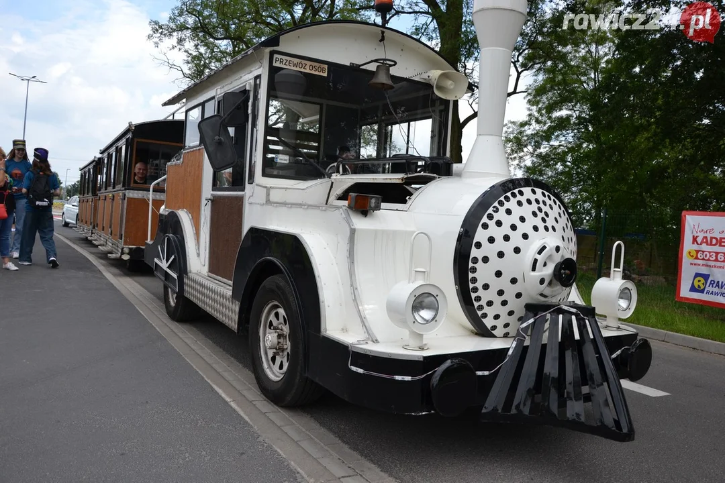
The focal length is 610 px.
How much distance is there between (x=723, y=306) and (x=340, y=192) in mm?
6819

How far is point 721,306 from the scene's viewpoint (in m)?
8.64

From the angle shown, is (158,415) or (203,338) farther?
(203,338)

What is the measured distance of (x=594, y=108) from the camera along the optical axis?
13.1m

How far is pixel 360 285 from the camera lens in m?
3.41

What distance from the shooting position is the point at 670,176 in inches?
515

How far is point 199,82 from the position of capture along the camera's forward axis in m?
6.41

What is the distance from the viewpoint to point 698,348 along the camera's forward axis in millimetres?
7445

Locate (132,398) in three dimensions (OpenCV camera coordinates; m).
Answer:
(-1.64, 1.12, 4.37)

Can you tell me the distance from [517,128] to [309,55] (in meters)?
17.1

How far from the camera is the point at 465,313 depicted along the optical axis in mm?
3514

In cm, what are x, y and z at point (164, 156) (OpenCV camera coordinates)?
(-390, -167, 1207)

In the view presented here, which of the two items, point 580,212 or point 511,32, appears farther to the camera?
point 580,212

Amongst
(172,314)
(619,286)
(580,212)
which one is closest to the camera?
(619,286)

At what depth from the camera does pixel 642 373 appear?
374 cm

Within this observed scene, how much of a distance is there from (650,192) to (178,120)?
1037cm

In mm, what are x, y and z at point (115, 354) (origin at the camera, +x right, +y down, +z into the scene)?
(-2232, 1020, 5531)

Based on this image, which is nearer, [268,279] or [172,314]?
[268,279]

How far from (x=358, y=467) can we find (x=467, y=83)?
11.3ft

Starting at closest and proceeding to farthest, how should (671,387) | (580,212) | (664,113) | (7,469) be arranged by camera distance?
(7,469), (671,387), (664,113), (580,212)

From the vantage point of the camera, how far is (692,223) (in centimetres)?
900

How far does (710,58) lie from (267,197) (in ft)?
30.7

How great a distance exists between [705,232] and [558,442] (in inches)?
248
